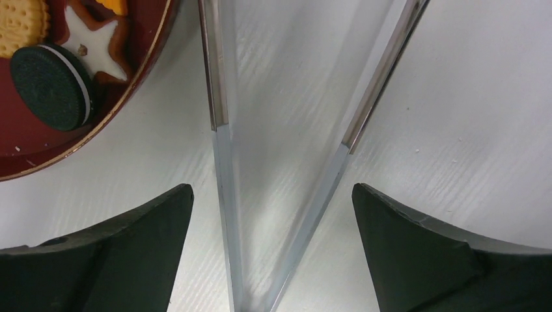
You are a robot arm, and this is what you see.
Within the camera frame, is the dark red tray at (35, 145) situated up or down from the star cookie at (94, 38)?
=> down
Along the gripper's pointing axis, does a displacement of 0.014 m bring the fingertips beyond the plane level with the dark red tray at (35, 145)?
=> no
Please say which way the dark red tray at (35, 145) must be moved horizontally for it to be centred in this photo.
=> right
In the photo, does the star cookie at (94, 38) sit to the right or to the left of the fingertips?
=> left
